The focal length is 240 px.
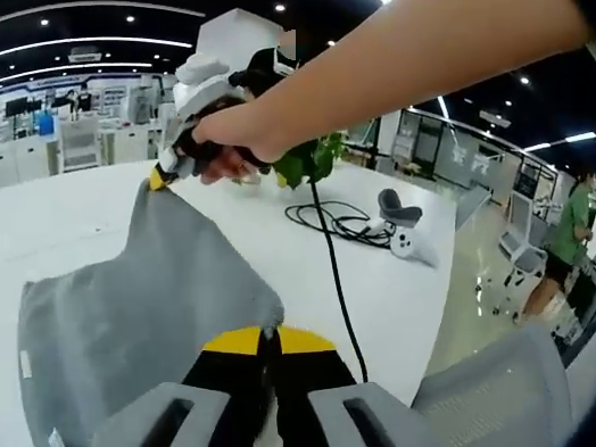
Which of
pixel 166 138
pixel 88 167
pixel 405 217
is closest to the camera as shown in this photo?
pixel 405 217

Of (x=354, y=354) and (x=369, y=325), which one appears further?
(x=369, y=325)

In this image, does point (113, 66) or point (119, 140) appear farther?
point (113, 66)

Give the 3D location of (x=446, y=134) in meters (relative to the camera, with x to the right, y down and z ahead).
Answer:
(3.847, -2.216, 5.020)

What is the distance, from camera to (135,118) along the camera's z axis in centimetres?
249.6

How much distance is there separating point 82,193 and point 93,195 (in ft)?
0.171

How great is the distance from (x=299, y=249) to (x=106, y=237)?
41.0cm

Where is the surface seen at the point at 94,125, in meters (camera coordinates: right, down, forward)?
(-2.076, -1.014, 1.673)

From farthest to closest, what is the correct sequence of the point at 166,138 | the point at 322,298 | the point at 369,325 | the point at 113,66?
the point at 113,66 > the point at 166,138 > the point at 322,298 > the point at 369,325

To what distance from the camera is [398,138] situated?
6.008m

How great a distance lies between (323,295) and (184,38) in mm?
5765

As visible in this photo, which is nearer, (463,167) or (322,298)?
(322,298)

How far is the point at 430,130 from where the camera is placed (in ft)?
17.376

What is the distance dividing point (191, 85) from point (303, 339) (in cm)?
27.0

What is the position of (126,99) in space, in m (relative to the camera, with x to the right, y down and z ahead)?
(-2.430, -1.795, 2.480)

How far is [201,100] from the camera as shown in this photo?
225mm

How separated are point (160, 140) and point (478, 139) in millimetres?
6486

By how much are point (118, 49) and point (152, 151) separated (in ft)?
15.583

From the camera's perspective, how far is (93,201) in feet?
1.590

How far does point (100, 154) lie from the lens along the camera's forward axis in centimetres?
178.9

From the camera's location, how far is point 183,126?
23.9cm

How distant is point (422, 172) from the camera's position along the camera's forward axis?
5.739 metres

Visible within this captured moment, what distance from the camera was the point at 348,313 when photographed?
13.92 inches
